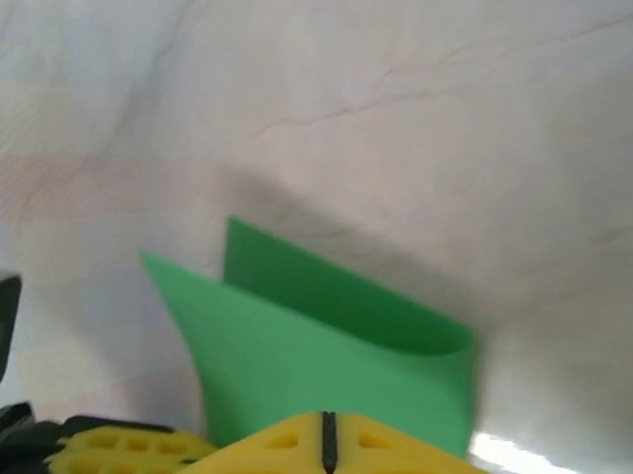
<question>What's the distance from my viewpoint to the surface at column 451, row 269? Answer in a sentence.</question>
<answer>The surface at column 451, row 269 sits about 11.3 centimetres away.</answer>
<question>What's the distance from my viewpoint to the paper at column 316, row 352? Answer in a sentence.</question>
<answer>The paper at column 316, row 352 sits about 14.7 centimetres away.</answer>
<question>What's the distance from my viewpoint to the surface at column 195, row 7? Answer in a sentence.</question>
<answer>The surface at column 195, row 7 sits about 17.2 centimetres away.</answer>
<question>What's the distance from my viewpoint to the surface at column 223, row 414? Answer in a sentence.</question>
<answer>The surface at column 223, row 414 sits about 18.6 centimetres away.</answer>
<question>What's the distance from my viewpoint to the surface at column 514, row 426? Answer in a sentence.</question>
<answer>The surface at column 514, row 426 sits about 10.6 centimetres away.</answer>
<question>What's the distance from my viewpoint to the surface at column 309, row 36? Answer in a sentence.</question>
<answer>The surface at column 309, row 36 sits about 13.6 centimetres away.</answer>
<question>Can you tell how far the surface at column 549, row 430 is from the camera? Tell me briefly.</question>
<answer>Maybe 10.0 centimetres.</answer>
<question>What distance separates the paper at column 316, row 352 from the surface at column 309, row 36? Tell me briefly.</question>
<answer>About 8.7 centimetres apart.</answer>
